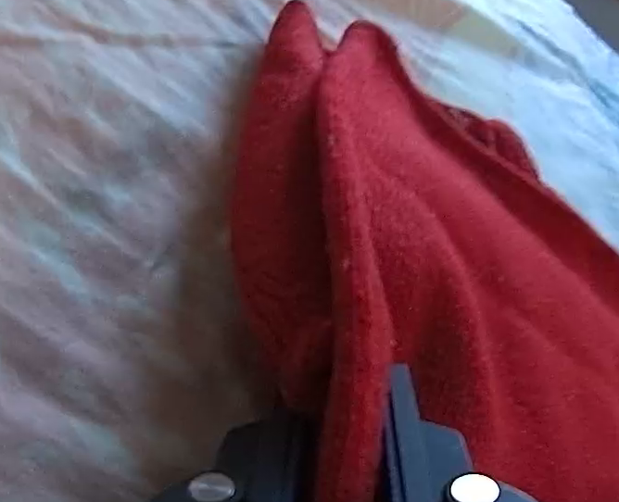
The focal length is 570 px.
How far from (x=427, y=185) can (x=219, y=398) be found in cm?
10.4

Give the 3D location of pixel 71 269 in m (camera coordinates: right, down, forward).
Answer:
(-0.050, 0.004, 0.113)

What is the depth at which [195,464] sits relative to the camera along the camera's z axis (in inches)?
4.21

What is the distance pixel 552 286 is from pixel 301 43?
12.9 centimetres

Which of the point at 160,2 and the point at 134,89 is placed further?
the point at 160,2

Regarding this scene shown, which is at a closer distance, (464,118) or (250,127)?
(250,127)

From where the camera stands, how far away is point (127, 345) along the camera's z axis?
11.3cm

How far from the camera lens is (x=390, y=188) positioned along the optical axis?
153 mm

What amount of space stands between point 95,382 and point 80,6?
4.44 inches

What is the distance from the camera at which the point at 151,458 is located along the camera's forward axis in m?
0.102

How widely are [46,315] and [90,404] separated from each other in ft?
0.064

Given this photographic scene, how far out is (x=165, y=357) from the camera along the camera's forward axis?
11.7 cm

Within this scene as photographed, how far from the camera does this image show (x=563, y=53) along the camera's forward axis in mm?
620

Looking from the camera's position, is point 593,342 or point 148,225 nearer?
point 148,225

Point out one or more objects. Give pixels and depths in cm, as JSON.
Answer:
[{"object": "sweater", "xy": [453, 272], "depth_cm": 14.8}]

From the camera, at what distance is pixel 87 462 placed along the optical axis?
94 mm

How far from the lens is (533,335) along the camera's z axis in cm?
17.5

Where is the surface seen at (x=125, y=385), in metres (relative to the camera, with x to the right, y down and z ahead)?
(-0.037, 0.027, 0.108)
